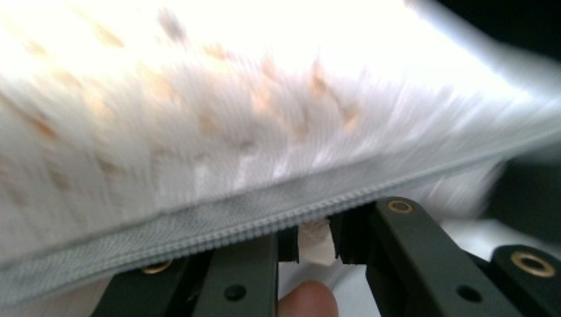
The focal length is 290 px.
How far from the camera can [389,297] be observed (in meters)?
0.069

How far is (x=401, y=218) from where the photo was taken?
0.231 feet

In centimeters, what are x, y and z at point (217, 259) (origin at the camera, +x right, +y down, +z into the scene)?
(-1.3, 2.1, 6.0)

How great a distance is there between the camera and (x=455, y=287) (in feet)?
0.164

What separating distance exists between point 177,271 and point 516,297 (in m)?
0.067

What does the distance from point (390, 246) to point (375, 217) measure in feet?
0.035

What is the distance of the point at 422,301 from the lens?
0.051 m

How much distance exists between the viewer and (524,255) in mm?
61

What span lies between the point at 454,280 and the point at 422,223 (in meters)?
0.018

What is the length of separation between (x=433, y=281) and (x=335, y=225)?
3.5 centimetres

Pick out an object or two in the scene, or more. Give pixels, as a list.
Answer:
- zipper band (265, 221)

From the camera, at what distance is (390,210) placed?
7.4cm

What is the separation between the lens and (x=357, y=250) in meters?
0.086

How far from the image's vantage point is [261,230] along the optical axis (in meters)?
0.067

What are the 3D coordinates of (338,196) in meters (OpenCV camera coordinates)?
(0.015, 0.010, 0.075)
